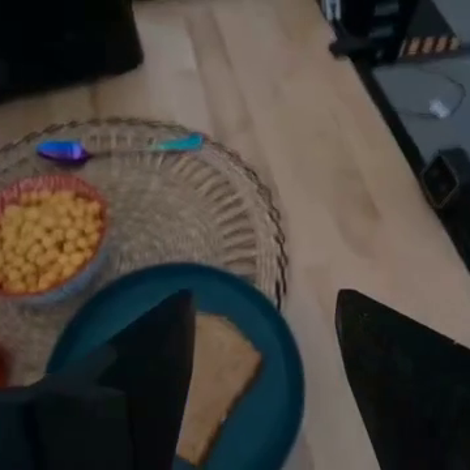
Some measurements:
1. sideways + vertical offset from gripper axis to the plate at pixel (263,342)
1.3 cm right, then 14.4 cm down
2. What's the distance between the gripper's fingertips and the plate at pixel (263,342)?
roughly 24.9 cm
